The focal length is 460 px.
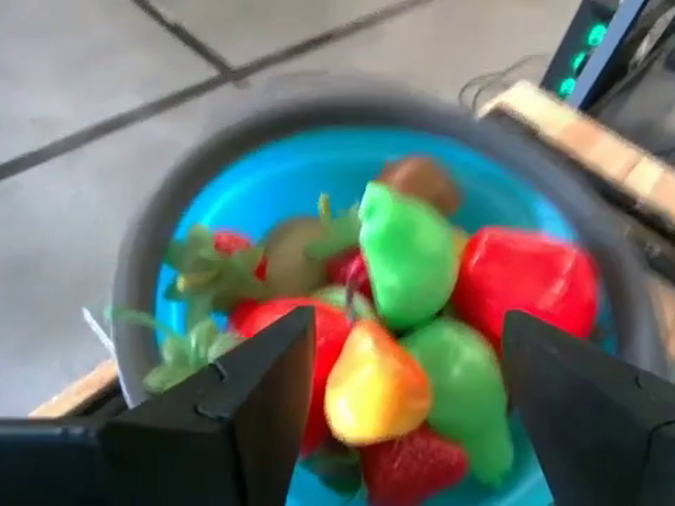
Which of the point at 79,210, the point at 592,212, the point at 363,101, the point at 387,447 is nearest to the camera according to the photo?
the point at 387,447

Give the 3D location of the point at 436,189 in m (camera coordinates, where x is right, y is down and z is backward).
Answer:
(0.046, -0.029, -0.207)

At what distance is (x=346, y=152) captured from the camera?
227mm

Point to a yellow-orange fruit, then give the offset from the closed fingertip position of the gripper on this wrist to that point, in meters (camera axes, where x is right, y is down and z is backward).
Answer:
(380,383), offset (-0.006, 0.015, -0.015)

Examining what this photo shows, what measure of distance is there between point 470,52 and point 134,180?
1.688 m

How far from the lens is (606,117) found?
1868 mm

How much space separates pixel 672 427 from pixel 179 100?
1.997 metres

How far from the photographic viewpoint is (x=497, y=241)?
0.176 meters

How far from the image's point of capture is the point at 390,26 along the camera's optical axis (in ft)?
7.643

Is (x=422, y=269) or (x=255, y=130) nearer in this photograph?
(x=422, y=269)

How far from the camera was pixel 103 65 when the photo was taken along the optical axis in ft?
6.272

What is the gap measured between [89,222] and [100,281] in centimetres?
22.9

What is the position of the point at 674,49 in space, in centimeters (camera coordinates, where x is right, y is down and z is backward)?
(154.6, -93.4, -197.3)

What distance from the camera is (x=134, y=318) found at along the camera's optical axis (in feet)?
0.472

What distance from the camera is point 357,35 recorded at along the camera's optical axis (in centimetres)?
224.5

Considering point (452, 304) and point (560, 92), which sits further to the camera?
point (560, 92)

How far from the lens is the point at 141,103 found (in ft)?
5.895

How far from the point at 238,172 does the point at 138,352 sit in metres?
0.096
